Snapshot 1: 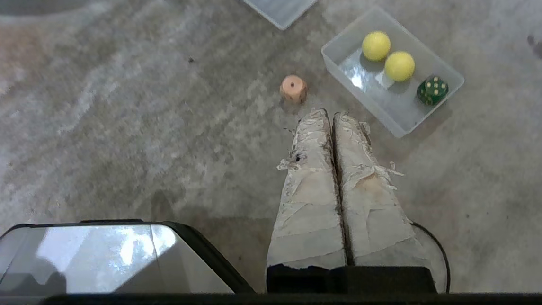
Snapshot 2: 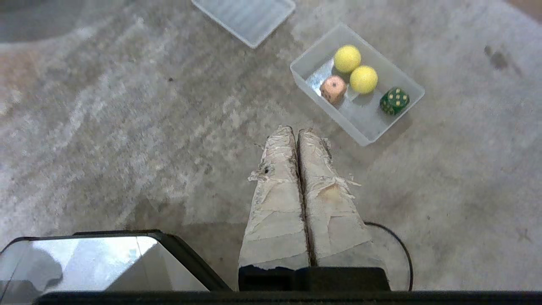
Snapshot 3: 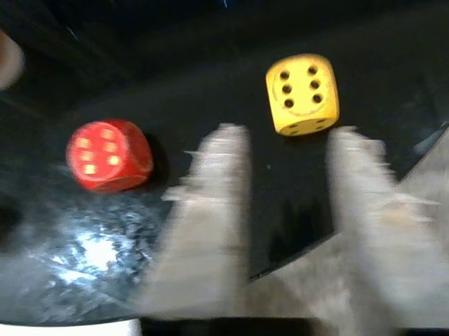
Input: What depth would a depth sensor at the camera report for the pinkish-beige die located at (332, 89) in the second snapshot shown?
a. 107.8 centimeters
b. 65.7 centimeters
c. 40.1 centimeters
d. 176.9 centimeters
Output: b.
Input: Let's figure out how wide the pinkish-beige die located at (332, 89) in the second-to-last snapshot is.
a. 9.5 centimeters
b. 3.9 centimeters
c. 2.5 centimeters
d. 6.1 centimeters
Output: d.
